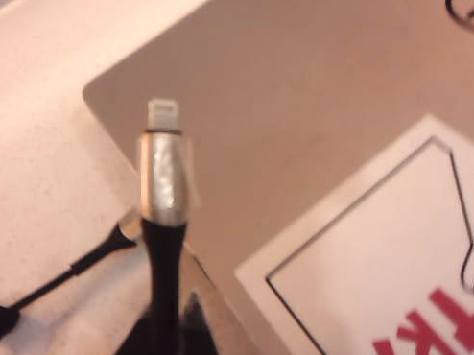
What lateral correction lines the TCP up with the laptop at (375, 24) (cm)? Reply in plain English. It comes to 7.8 cm to the right.
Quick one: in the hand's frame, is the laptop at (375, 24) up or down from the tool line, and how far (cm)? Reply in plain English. Move 2.8 cm up.
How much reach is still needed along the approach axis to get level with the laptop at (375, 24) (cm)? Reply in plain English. 12.9 cm.
